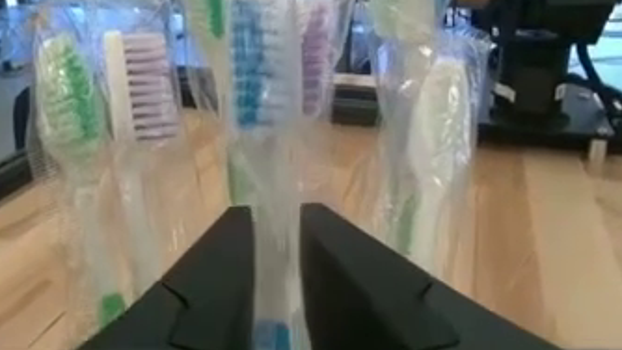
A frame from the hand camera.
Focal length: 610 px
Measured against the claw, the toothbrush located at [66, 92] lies left.
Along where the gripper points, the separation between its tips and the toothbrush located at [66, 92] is 3.3 centimetres.
